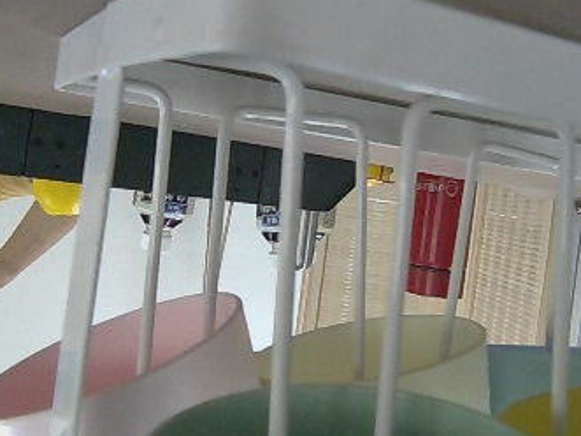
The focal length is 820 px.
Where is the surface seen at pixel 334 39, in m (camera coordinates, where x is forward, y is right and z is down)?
(0.117, 0.006, -0.026)

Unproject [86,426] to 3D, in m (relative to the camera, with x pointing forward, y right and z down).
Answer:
(0.188, -0.046, 0.046)

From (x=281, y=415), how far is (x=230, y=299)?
0.089 metres

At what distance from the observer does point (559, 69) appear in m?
0.137

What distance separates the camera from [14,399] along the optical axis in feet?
0.725

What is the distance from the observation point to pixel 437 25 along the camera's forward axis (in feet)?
0.410

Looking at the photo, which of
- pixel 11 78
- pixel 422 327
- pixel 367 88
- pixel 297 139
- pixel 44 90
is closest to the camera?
pixel 297 139

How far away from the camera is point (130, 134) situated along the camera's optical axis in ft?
1.936

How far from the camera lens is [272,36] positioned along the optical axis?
112 millimetres

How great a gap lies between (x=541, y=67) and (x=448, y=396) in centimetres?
11.6

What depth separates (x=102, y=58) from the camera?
0.165 meters

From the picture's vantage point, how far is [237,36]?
0.111 meters

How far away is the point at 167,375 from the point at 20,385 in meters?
0.058

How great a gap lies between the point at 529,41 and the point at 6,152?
0.473 metres

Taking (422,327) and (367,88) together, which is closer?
(367,88)

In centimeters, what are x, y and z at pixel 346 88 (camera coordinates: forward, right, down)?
(24.7, 1.7, -3.9)

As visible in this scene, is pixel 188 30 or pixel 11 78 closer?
pixel 188 30

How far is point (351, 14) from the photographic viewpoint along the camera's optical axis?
0.386 ft

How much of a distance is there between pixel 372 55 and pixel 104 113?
68 mm

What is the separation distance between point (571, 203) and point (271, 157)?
1.631 ft

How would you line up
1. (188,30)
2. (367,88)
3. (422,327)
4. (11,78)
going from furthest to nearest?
(11,78), (422,327), (367,88), (188,30)

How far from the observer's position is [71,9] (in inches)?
6.99
